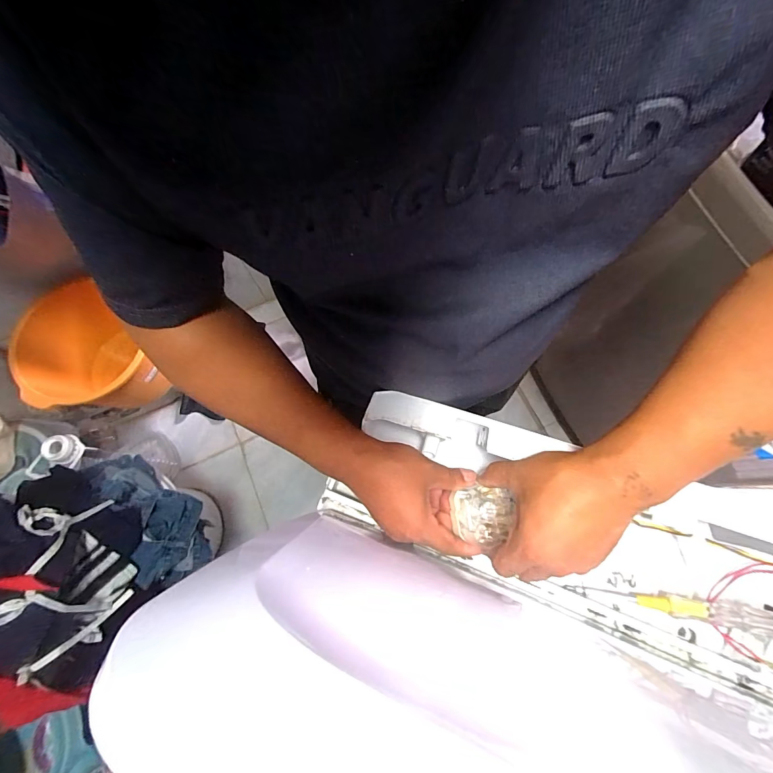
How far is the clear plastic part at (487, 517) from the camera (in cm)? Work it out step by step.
Edge pixels: (450, 516), (515, 516)
Physical size ≈ 6.5 cm
Apparent size = 515 − 450 = 65 px
Focal length ≈ 380 px
Depth = focal length × physical size / apparent size = 380 × 6.5 / 65 = 38.0 cm
